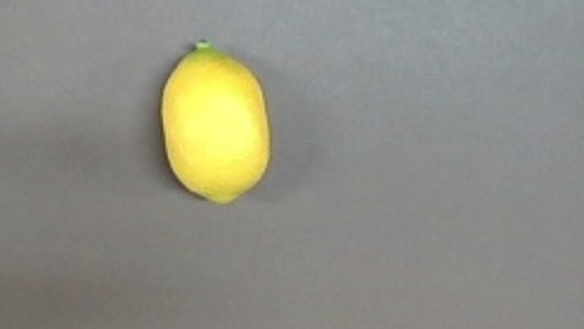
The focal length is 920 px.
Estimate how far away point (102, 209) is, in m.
0.568
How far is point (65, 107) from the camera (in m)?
0.557
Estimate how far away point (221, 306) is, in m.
0.578
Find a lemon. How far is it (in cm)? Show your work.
Location: (213, 126)
Endpoints: (215, 48), (215, 202)
Span in pixels = 202 - 48 = 154 px
Physical span ≈ 8.7 cm
Distance = focal length · physical span / span in pixels = 920 · 8.7 / 154 = 52.0 cm
